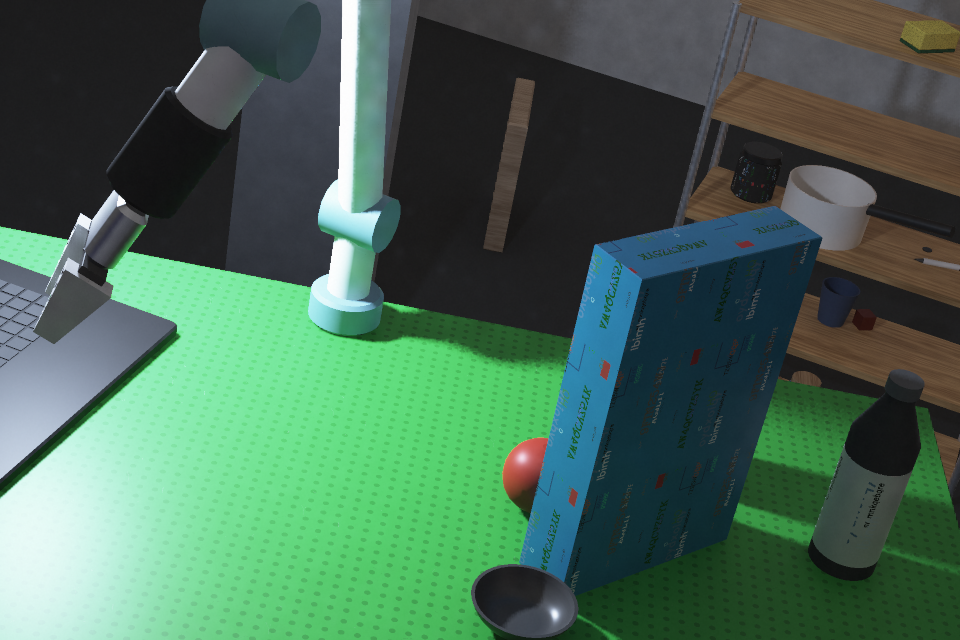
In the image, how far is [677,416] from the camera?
132.3 centimetres

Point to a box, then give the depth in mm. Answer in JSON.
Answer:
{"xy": [666, 393], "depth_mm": 1297}

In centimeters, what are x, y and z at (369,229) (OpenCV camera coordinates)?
(-10.6, -8.7, 158.6)

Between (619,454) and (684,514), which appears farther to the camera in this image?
(684,514)

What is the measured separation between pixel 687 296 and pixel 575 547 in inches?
9.15

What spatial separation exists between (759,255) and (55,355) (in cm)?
65.5

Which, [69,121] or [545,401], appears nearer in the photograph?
[545,401]

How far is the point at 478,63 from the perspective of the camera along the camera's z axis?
4.76 meters

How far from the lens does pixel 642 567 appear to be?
4.632ft

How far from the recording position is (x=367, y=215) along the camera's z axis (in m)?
1.59

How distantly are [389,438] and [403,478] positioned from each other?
5.9 centimetres

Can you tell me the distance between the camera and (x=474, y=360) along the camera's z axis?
1654mm

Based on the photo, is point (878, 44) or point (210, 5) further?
point (878, 44)

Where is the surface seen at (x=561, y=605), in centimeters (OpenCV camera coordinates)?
(6.6, 23.0, 133.8)

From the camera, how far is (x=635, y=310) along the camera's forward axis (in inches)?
47.92

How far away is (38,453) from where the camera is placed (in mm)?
1401

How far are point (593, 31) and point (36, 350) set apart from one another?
3.48m

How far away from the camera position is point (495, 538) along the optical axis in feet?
4.66
